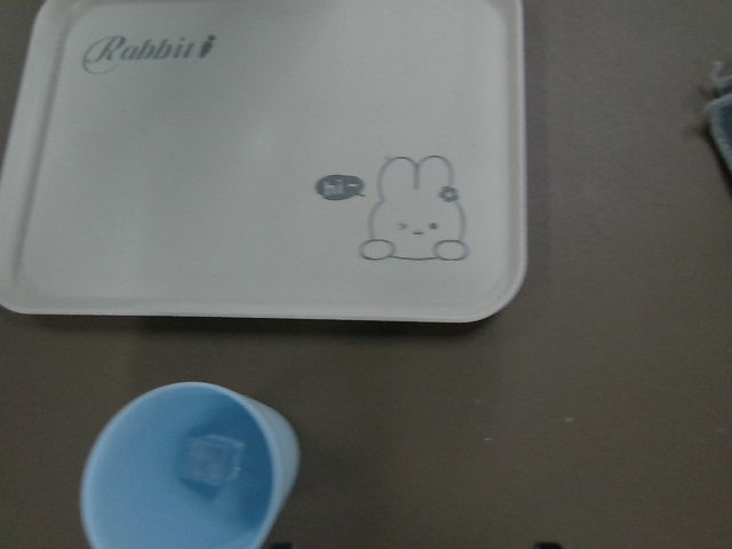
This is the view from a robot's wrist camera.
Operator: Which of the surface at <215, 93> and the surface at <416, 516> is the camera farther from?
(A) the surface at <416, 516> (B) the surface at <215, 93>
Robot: (B)
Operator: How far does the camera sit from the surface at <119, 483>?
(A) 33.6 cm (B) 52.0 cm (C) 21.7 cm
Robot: (C)
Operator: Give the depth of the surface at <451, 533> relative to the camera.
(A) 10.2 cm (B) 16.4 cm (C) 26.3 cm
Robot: (C)
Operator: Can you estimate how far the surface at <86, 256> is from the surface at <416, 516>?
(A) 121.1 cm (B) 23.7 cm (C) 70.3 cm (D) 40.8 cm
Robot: (B)
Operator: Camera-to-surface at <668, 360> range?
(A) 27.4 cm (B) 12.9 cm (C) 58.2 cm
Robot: (A)
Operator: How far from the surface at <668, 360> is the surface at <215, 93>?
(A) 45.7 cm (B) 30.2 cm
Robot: (B)
